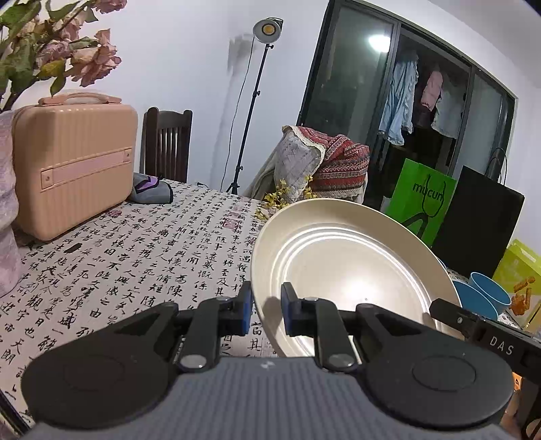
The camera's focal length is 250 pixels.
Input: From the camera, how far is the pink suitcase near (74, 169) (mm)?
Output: 350 millimetres
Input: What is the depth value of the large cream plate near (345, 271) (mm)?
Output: 204 millimetres
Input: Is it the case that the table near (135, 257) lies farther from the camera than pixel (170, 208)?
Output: nope
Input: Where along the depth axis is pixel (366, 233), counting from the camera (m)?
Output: 0.237 metres
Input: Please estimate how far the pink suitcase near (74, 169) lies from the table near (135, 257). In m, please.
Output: 0.202 metres
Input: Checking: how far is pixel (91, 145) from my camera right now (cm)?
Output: 37.4 centimetres
